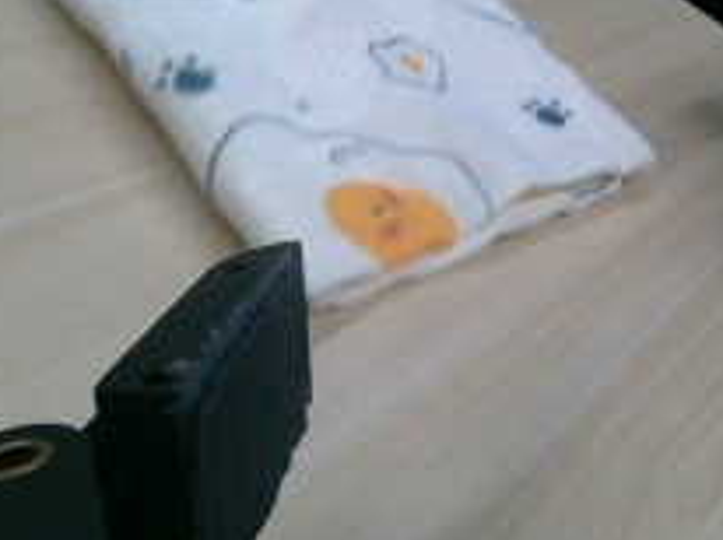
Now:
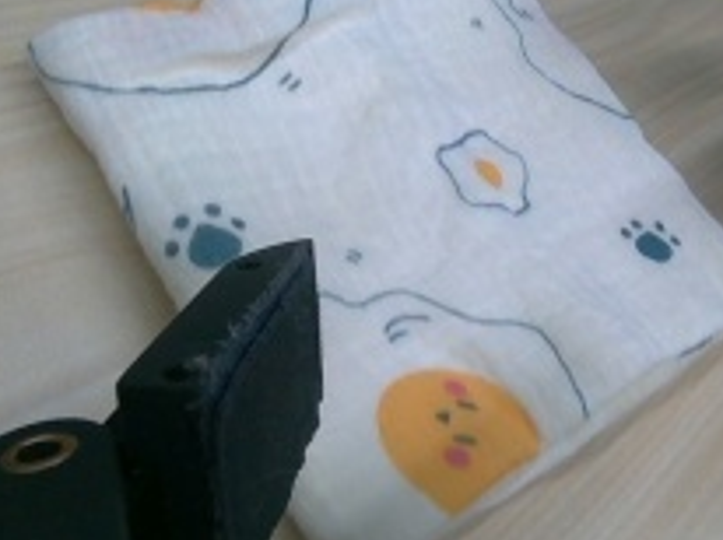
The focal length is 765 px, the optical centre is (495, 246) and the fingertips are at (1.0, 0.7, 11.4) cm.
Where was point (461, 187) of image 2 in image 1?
[389, 70]
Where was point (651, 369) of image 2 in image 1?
[547, 190]
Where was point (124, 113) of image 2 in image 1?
[120, 3]
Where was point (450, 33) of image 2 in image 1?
out of view
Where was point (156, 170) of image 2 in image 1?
[147, 35]
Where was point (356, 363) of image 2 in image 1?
[306, 170]
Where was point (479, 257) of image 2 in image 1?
[404, 113]
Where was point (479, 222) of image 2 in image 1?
[404, 92]
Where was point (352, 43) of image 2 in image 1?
out of view
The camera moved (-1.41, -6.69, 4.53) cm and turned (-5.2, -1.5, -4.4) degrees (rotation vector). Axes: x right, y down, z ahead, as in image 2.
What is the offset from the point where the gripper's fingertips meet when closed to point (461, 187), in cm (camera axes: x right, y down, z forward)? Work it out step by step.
Match in image 1: (389, 70)
Lens distortion: small
Corrected for the turn = (389, 70) rotated by (5.2, 1.5, 4.4) degrees = (424, -11)
Shift in y = -11 - 187 = -198 px
Pixels from centre = -11 - 246 = -257 px
Depth = (focal length * move down - pixels from centre * move ahead) / shift = (765 * (-6.69) - (-257) * 4.53) / (-198) = (-5117.85 - (-1164.21)) / (-198) = -3953.64 / (-198) = 20.0 cm
Right of the camera = (x - centre x) * depth / focal length = (461 - 495) * 20.0 / 765 = -0.9 cm
Down from the camera = (y - centre y) * depth / focal length = (187 - 246) * 20.0 / 765 = -1.5 cm
From the fingertips = (right, down, depth) - fingertips = (-0.9, -1.5, 20.0) - (1.0, 0.7, 11.4) = (-1.9, -2.2, 8.6) cm
Between the fingers? no
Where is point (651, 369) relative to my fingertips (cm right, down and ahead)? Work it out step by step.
Match in image 1: (547, 190)
Lens distortion: small
Corrected for the turn = (547, 190) rotated by (5.2, 1.5, 4.4) degrees = (575, 124)
Shift in y = 124 - 369 = -245 px
Pixels from centre = 124 - 246 = -122 px
Depth = (focal length * move down - pixels from centre * move ahead) / shift = (765 * (-6.69) - (-122) * 4.53) / (-245) = (-5117.85 - (-552.66)) / (-245) = -4565.19 / (-245) = 18.6 cm
Right of the camera = (x - centre x) * depth / focal length = (651 - 495) * 18.6 / 765 = 3.8 cm
Down from the camera = (y - centre y) * depth / focal length = (369 - 246) * 18.6 / 765 = 3.0 cm
From the fingertips = (right, down, depth) - fingertips = (3.8, 3.0, 18.6) - (1.0, 0.7, 11.4) = (2.8, 2.3, 7.2) cm
Between the fingers? no
